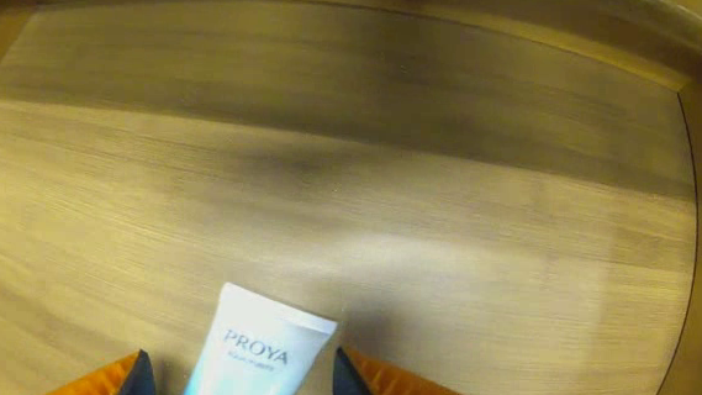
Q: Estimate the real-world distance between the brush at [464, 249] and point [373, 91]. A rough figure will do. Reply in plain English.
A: No brush in view, so I can't say.
Q: Give the pixel coordinates of the drawer floor.
A: [322, 185]
Q: What distance is point [48, 221] from the camera at? A rough figure will do. Reply in plain English.
A: The distance between the lens and point [48, 221] is 17 cm.
Q: Looking at this photo, what's the depth of point [381, 119]? A rough figure will do. Reply in plain English.
A: The distance from the camera to point [381, 119] is 20 cm.
